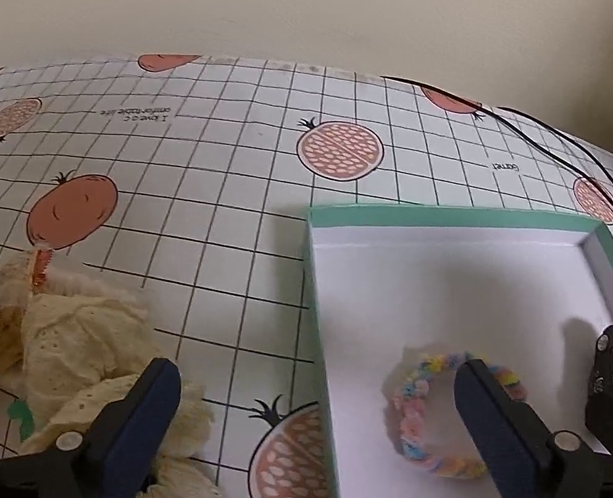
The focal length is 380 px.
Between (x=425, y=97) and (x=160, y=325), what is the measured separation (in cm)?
30.6

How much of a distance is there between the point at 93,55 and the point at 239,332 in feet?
1.23

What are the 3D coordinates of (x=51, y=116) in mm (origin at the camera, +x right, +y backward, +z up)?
(-235, -276, 123)

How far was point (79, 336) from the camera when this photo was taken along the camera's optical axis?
0.382 feet

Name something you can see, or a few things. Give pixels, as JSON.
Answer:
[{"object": "pastel braided ring", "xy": [433, 413]}]

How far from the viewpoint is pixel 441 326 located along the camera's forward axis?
0.638 feet

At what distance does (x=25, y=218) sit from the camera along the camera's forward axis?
0.21m

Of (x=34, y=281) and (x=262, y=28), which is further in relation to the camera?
(x=262, y=28)

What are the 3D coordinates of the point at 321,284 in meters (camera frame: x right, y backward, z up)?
(0.008, -0.202, -0.019)

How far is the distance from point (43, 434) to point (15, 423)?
3.61 inches

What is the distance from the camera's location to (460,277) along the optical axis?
214 millimetres

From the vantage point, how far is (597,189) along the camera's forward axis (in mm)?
299

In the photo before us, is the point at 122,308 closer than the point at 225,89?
Yes

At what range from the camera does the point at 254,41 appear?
1.261 feet

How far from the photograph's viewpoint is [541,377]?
180 millimetres

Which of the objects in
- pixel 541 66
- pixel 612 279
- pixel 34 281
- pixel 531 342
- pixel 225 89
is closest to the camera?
pixel 34 281

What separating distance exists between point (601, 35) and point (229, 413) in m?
0.53

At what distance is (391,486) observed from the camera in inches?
5.69
